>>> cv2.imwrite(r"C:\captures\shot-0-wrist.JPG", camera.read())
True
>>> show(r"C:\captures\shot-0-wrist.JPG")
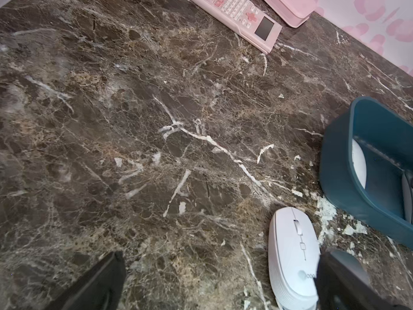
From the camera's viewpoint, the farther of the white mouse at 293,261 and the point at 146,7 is the point at 146,7.
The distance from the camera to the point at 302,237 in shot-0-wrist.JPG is 22.1 cm.
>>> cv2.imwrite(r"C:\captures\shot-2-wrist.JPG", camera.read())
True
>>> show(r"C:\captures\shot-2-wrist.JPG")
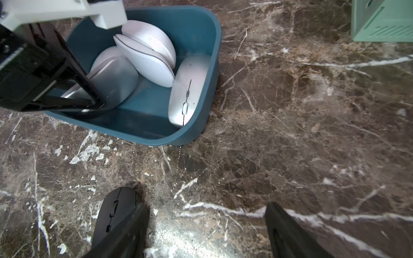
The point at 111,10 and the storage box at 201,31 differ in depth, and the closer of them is the point at 111,10.
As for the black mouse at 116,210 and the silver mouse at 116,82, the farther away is the silver mouse.
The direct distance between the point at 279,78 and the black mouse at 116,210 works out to 26.1 cm.
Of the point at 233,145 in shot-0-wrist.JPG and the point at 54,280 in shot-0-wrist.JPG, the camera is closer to the point at 54,280 in shot-0-wrist.JPG.
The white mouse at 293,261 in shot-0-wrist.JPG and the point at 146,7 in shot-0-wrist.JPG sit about 37.7 cm from each other.
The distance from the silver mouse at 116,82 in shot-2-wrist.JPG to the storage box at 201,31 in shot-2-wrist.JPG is 13.6 cm.
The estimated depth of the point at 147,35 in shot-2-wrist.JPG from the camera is 19.4 cm.
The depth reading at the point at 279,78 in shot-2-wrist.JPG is 19.6 cm.
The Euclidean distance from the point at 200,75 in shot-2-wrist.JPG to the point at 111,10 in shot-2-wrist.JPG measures 10.8 cm.
